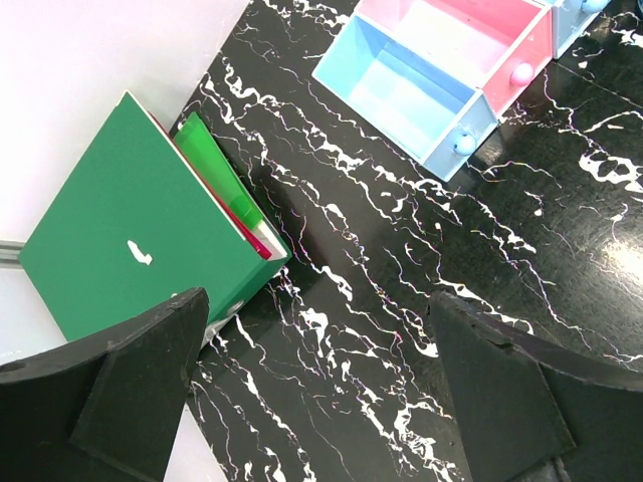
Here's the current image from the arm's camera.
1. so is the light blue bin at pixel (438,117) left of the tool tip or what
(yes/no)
no
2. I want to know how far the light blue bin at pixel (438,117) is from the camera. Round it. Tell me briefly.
16 in, roughly.
